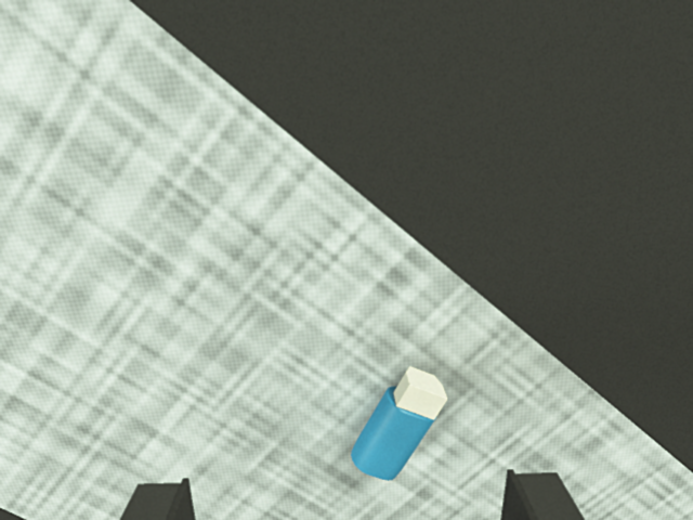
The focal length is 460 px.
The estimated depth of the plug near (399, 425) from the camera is 7.2 inches.
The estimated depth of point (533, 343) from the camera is 7.5 inches.
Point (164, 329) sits 7.1 inches from the camera.
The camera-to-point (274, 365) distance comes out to 7.5 inches.
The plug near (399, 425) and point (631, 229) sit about 4.6 inches from each other.
